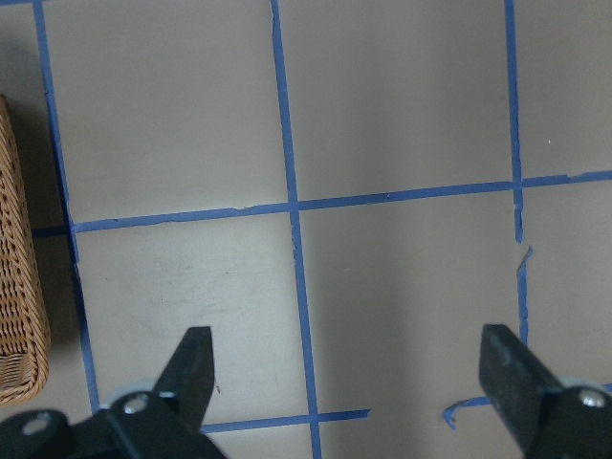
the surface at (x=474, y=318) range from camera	48.8 centimetres
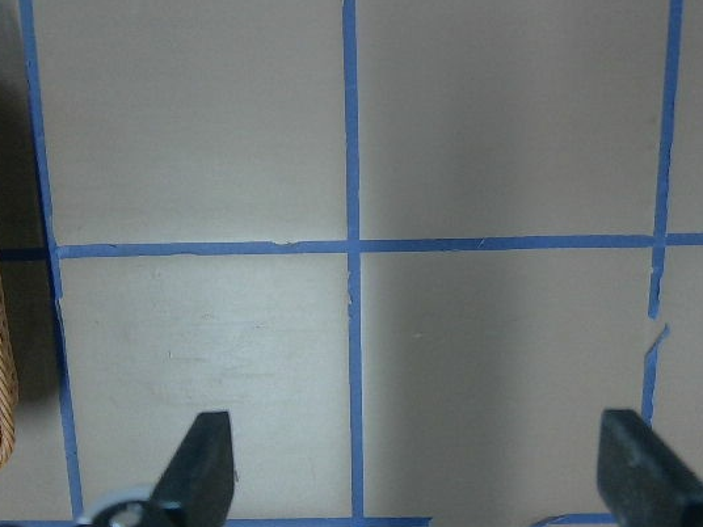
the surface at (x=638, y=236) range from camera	47.1 centimetres
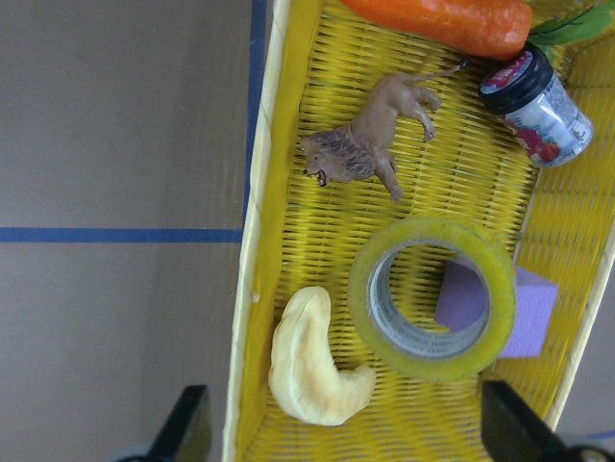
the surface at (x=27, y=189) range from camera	26.3 centimetres
